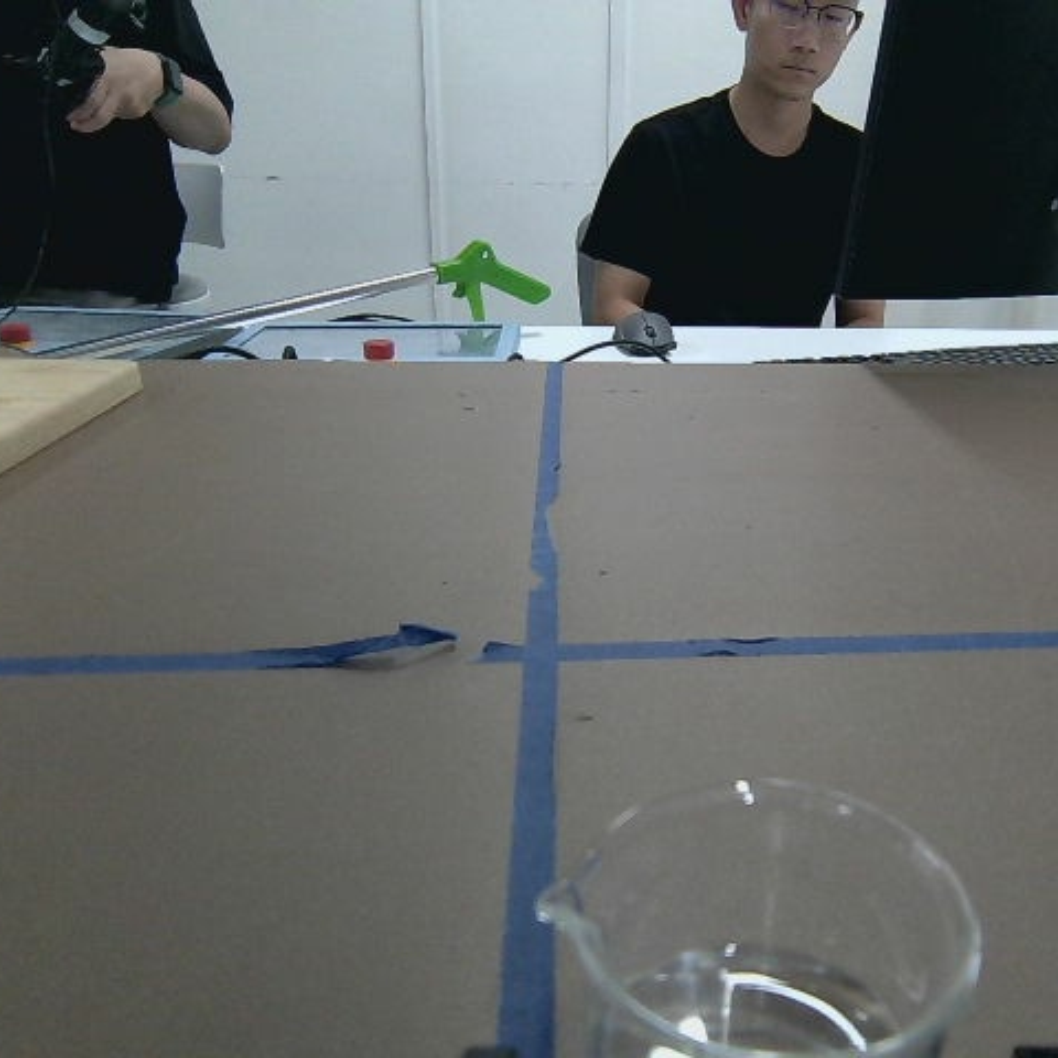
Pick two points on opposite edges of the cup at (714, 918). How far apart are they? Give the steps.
Physical size ≈ 8.9 cm
Edge pixels: (541, 918), (977, 918)
Size in pixels = 977 - 541 = 436 px
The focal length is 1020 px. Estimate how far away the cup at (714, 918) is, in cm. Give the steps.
Depth = focal length × physical size / size in pixels = 1020 × 8.9 / 436 = 20.8 cm
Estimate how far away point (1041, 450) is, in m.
0.529
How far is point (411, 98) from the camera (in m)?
2.336
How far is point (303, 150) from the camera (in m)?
2.349
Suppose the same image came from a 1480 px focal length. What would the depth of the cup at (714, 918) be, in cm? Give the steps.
Depth = focal length × physical size / size in pixels = 1480 × 8.9 / 436 = 30.2 cm
